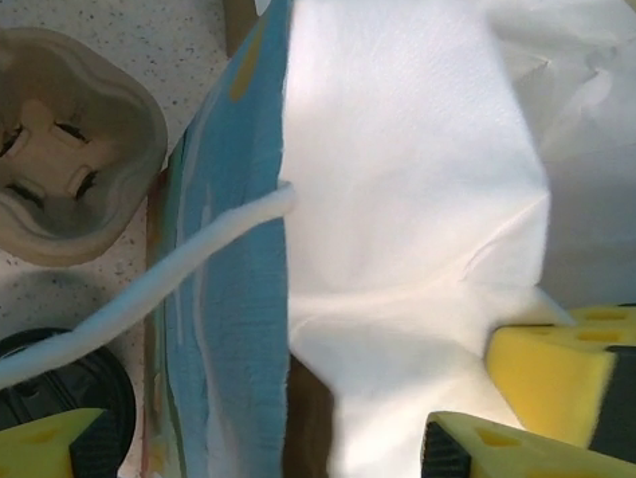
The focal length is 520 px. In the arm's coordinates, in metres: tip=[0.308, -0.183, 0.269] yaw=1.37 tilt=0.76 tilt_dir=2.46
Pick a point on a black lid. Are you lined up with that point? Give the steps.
Black lid: at (93, 383)
Spot straight below the gripper: (265, 437)
Gap right in the image ≈ -0.009 m
Gap up in the image ≈ -0.004 m
Image right, in the arm's axes = (cos(yaw), sin(yaw)) = (cos(1.37), sin(1.37)) = (0.199, 0.980)
Image up, in the arm's axes = (-sin(yaw), cos(yaw)) = (-0.980, 0.199)
Move = gap right × image right + gap up × image up = -0.009 × (0.199, 0.980) + (-0.004) × (-0.980, 0.199) = (0.002, -0.010) m
Target = tip + move = (0.308, -0.183) + (0.002, -0.010) = (0.310, -0.193) m
Distance to move = √(0.002² + (-0.010)²) = 0.010 m
Lined up (within 0.02 m)? 0.010 < 0.02, so yes
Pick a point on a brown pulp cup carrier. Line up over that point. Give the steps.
Brown pulp cup carrier: at (34, 138)
Spot straight below the gripper: (265, 437)
Gap right in the image ≈ -0.050 m
Gap up in the image ≈ 0.129 m
Image right, in the arm's axes = (cos(yaw), sin(yaw)) = (cos(1.37), sin(1.37)) = (0.199, 0.980)
Image up, in the arm's axes = (-sin(yaw), cos(yaw)) = (-0.980, 0.199)
Move = gap right × image right + gap up × image up = -0.050 × (0.199, 0.980) + 0.129 × (-0.980, 0.199) = (-0.136, -0.023) m
Target = tip + move = (0.308, -0.183) + (-0.136, -0.023) = (0.172, -0.206) m
Distance to move = √((-0.136)² + (-0.023)²) = 0.138 m
Already lined up (within 0.02 m)? 0.138 ≥ 0.02, so no
